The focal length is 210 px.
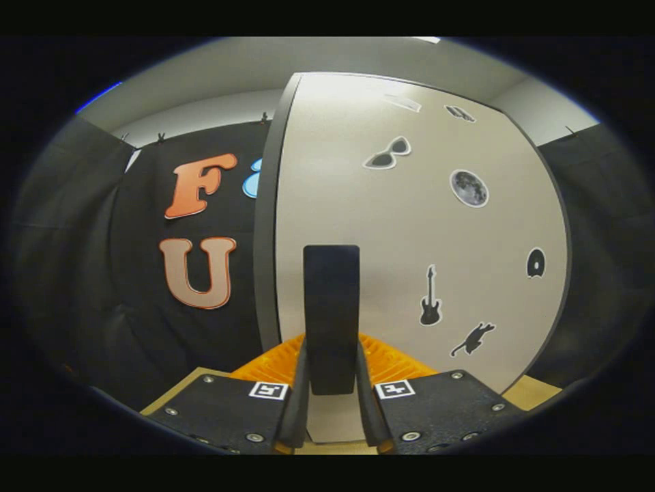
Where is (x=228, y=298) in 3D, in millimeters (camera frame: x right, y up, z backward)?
(-289, -166, -531)

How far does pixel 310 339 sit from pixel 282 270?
0.065 m

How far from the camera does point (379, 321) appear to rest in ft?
0.527

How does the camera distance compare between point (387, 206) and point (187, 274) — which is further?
point (187, 274)

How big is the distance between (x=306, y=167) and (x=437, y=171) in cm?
12.6

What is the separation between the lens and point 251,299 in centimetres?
55.2

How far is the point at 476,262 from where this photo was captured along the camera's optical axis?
0.535 ft

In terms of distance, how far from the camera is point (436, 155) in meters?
0.169

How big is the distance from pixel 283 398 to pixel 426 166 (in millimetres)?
223

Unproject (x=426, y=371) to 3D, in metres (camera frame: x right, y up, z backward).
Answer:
(0.052, -0.072, -0.078)

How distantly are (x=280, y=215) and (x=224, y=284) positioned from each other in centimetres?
46.9

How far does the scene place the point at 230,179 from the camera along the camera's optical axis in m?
0.583

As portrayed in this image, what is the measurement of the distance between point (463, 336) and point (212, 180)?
763 millimetres

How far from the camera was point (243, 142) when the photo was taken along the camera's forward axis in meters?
0.611

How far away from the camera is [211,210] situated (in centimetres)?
56.1

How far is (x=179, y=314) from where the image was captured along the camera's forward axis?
52.4cm

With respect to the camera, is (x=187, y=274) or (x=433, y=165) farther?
(x=187, y=274)

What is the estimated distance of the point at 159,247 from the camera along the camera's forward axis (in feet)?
1.744

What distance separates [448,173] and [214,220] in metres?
0.610

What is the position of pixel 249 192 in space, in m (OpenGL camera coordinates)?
(-0.240, 0.192, -0.587)
